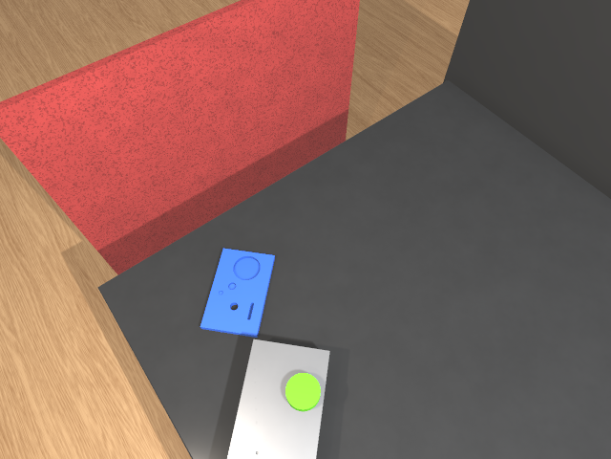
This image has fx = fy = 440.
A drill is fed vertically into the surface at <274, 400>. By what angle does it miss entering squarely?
Approximately 0°
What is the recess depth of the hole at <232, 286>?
Approximately 0.6cm
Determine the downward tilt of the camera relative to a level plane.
Approximately 59°
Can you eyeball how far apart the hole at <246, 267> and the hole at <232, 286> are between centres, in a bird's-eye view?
Approximately 4.2cm
